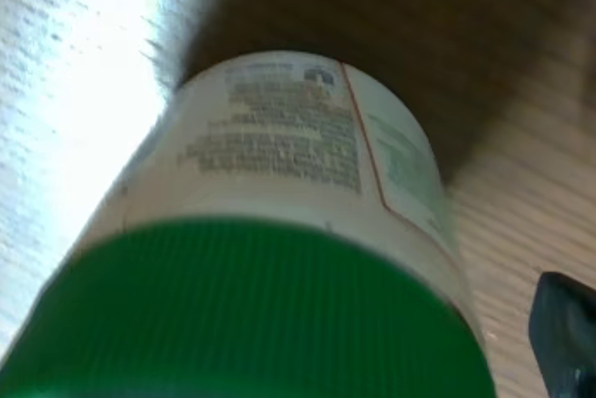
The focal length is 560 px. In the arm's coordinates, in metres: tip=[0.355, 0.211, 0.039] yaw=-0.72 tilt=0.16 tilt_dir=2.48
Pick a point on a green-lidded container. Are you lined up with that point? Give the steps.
Green-lidded container: pixel (251, 314)
Spot straight below the gripper: (266, 183)
Gap right in the image ≈ 0.006 m (measured parallel to the ground, though from here the point appears left of the landing spot)
Gap up in the image ≈ 0.028 m (measured parallel to the ground, though from here the point appears below the landing spot)
Image right, in the arm's axes = (cos(yaw), sin(yaw)) = (cos(-0.72), sin(-0.72)) = (0.752, -0.659)
Image up, in the arm's axes = (-sin(yaw), cos(yaw)) = (0.659, 0.752)
Move = gap right × image right + gap up × image up = 0.006 × (0.752, -0.659) + 0.028 × (0.659, 0.752) = (0.023, 0.017) m
Target = tip + move = (0.355, 0.211) + (0.023, 0.017) = (0.378, 0.228) m
Distance to move = √(0.023² + 0.017²) = 0.029 m
Lined up (within 0.02 m)? 0.029 ≥ 0.02, so no
